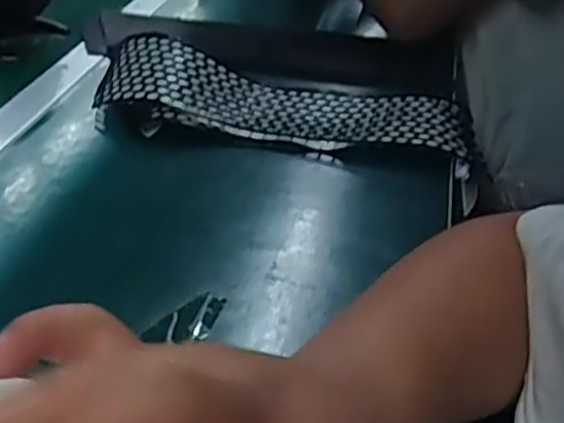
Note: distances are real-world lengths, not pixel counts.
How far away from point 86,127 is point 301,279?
10.97 inches

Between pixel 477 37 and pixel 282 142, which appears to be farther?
pixel 477 37

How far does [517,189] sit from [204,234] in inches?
19.25

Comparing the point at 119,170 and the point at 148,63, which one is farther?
the point at 148,63

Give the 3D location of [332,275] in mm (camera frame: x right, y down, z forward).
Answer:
(31, 40, 454)

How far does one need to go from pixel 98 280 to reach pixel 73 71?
380 mm

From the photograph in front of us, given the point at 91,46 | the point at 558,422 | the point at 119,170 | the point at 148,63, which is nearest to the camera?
the point at 558,422

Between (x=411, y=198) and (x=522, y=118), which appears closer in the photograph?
(x=411, y=198)

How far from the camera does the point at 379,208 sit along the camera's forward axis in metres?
0.52

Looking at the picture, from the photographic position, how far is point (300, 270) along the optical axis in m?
0.46

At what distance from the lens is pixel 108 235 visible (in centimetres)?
48.8

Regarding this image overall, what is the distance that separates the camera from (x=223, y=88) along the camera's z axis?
646 millimetres

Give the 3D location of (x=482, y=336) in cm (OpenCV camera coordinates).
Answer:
(8.4, 5.2, 31.0)

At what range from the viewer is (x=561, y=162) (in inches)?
37.50

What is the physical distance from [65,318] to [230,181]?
14.07 inches

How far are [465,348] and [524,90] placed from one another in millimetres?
651

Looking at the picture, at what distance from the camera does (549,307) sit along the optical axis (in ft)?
1.00

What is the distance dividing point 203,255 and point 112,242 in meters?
0.06

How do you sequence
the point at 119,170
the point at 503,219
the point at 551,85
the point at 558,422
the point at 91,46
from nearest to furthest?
the point at 558,422
the point at 503,219
the point at 119,170
the point at 91,46
the point at 551,85

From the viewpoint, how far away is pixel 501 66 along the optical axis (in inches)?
33.00

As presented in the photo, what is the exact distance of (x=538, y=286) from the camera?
314 millimetres

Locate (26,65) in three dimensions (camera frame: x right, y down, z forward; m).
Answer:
(-0.272, -0.156, 0.767)

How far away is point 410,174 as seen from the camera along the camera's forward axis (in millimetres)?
560
